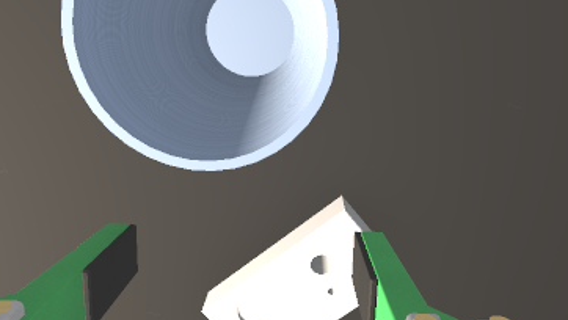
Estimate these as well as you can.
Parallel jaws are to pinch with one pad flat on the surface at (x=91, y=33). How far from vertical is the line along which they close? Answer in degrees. around 84°
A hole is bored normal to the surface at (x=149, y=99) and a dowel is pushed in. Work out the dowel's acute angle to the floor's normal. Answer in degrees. around 84°
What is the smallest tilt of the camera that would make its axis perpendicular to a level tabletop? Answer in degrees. around 19°
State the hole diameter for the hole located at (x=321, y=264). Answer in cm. around 1.2 centimeters
